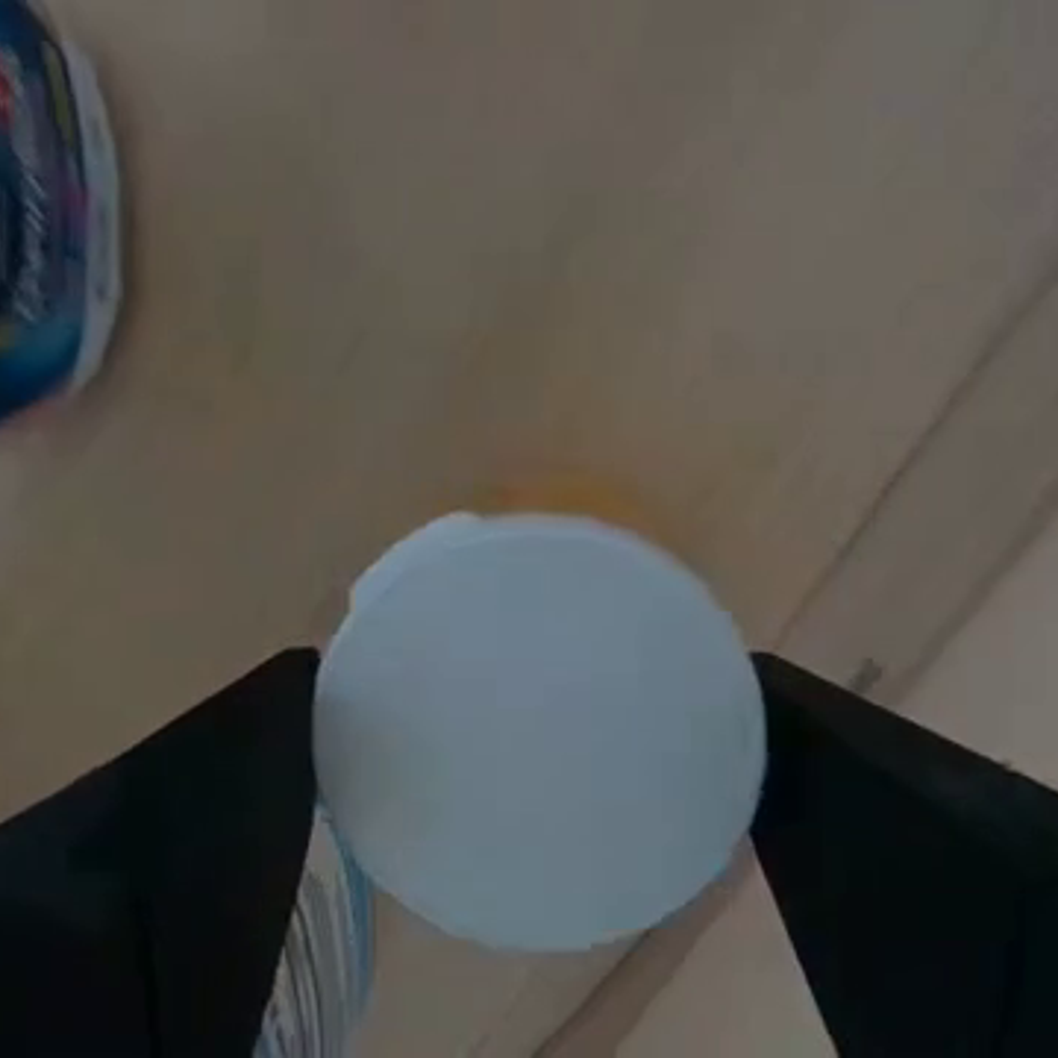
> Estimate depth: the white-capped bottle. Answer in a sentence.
The depth is 93 mm.
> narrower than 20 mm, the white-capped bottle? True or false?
False.
